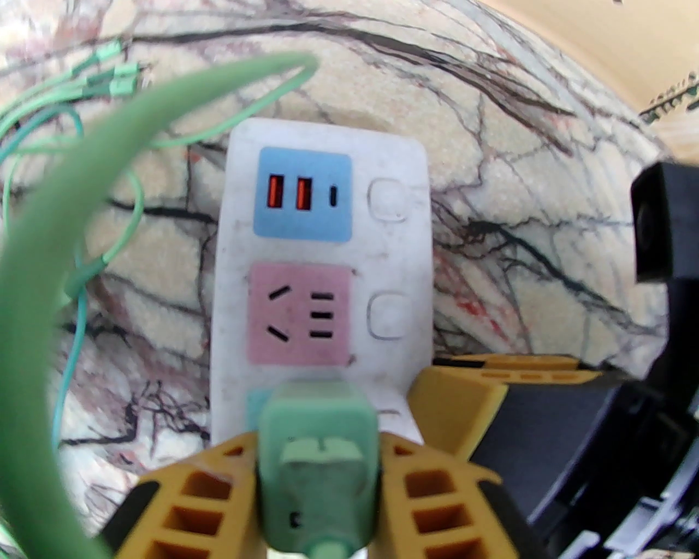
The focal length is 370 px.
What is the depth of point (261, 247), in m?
0.121
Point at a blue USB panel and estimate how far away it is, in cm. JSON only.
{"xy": [303, 193], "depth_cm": 12.5}
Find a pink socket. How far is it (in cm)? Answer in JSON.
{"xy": [300, 313], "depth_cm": 11.9}
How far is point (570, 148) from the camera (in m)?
0.196
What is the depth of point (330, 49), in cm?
17.3
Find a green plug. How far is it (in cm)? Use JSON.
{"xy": [318, 431], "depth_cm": 7.4}
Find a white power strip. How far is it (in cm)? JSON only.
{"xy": [323, 257], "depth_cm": 12.3}
